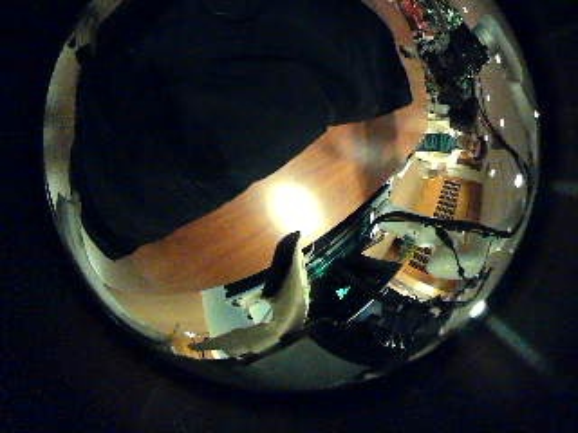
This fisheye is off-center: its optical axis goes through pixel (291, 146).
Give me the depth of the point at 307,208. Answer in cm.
17
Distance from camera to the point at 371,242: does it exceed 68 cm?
No
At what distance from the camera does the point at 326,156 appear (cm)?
18
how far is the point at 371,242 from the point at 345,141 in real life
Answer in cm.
49
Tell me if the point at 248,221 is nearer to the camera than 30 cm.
Yes
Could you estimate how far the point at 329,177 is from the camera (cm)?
19
